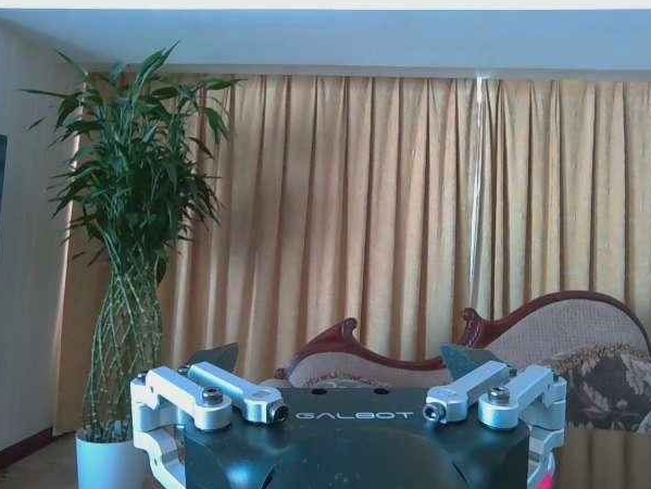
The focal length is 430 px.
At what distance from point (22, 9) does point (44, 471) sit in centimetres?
230.7

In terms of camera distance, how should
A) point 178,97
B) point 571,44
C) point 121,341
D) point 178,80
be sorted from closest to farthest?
point 121,341 < point 571,44 < point 178,97 < point 178,80

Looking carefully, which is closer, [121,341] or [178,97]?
[121,341]

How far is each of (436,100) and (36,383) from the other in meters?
2.931

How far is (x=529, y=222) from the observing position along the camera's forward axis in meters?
2.600

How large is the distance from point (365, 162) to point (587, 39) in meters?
1.256

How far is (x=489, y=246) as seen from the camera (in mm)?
2562

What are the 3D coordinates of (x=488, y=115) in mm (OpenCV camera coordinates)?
(997, -788, 2639)

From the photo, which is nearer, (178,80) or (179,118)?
(179,118)

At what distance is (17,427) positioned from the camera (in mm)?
2322

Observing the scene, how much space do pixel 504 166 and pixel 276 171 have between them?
139.7 centimetres

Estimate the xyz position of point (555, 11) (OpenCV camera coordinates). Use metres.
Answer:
(0.985, -0.997, 1.850)

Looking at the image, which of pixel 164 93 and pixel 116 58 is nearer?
pixel 164 93

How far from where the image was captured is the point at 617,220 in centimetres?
255.3

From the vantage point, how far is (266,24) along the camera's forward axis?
6.724 feet

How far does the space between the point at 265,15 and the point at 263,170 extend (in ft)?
3.039

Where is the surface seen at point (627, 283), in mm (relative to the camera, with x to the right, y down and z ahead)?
(1778, 228, 2523)

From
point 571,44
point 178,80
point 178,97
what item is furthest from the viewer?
point 178,80

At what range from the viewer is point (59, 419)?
258.6 cm

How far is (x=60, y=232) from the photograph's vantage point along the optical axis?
8.575 ft

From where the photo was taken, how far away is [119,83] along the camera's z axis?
2.603 m

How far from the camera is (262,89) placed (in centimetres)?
272.5

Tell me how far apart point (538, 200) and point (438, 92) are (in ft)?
2.937
